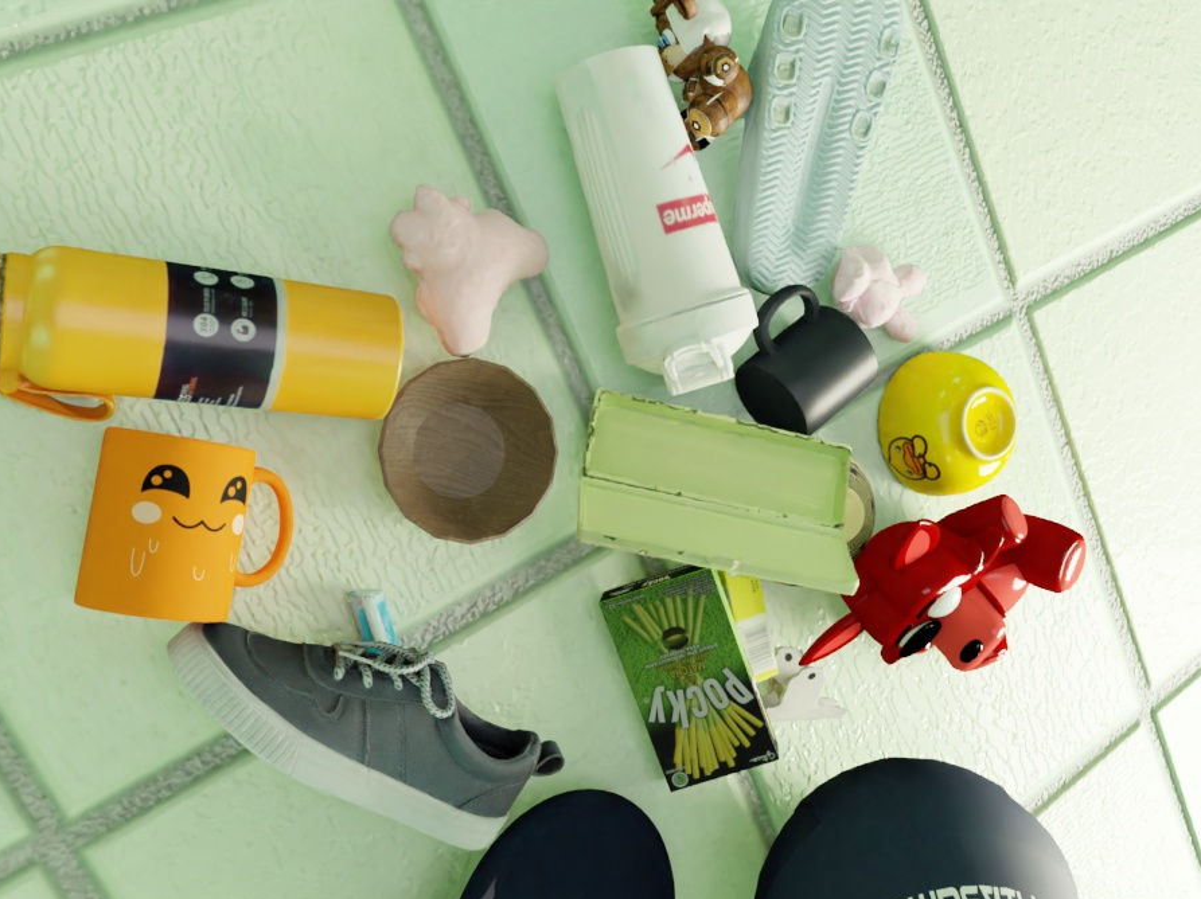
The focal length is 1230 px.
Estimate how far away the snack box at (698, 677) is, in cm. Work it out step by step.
Endpoints: (655, 577), (722, 776)
Real size ≈ 14.6 cm
Size in pixels = √((722 − 655)² + (776 − 577)²) = 210 px
Distance from the camera = focal length × real size ÷ size in pixels = 1230 × 14.6 ÷ 210 = 85.5 cm
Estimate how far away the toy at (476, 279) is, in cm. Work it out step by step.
Endpoints: (418, 185), (536, 276)
Real size ≈ 9.2 cm
Size in pixels = √((536 − 418)² + (276 − 185)²) = 149 px
Distance from the camera = focal length × real size ÷ size in pixels = 1230 × 9.2 ÷ 149 = 75.9 cm
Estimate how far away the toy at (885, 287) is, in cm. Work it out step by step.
Endpoints: (838, 260), (922, 289)
Real size ≈ 6.8 cm
Size in pixels = √((922 − 838)² + (289 − 260)²) = 89 px
Distance from the camera = focal length × real size ÷ size in pixels = 1230 × 6.8 ÷ 89 = 94.0 cm
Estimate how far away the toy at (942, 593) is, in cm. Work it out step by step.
Endpoints: (802, 656), (1077, 580)
Real size ≈ 21.3 cm
Size in pixels = √((1077 − 802)² + (656 − 580)²) = 285 px
Distance from the camera = focal length × real size ÷ size in pixels = 1230 × 21.3 ÷ 285 = 91.9 cm
